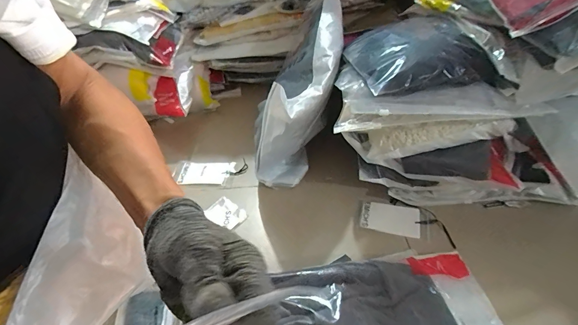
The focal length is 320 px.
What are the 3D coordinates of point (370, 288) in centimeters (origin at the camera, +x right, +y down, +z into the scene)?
(11.5, 17.8, 45.1)

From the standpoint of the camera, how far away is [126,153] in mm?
304

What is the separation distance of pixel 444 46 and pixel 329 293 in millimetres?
410

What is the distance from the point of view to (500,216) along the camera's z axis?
23.34 inches

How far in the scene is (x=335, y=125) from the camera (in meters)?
0.504

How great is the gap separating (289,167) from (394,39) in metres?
0.311

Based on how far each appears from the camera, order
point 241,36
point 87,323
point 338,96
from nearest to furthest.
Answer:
point 87,323
point 338,96
point 241,36

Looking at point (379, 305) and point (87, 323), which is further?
point (379, 305)

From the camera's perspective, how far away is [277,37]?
0.895 meters

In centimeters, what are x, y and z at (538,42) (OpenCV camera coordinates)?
(33.1, -15.9, 42.6)

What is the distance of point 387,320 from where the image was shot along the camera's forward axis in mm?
428

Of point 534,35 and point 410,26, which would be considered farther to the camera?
point 410,26

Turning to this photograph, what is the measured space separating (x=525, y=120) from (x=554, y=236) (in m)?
0.222

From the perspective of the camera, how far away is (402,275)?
1.535 ft

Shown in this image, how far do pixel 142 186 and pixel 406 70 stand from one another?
39.5 centimetres

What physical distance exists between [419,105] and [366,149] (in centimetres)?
16.2

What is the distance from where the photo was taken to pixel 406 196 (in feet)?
2.003

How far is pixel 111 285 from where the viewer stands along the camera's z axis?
32.7cm

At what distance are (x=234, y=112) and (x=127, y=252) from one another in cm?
67.9

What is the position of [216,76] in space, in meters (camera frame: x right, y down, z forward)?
(-0.226, -0.271, 1.005)

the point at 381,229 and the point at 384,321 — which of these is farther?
the point at 381,229

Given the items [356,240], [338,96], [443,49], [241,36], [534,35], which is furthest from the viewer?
[241,36]

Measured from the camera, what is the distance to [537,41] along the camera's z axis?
423mm
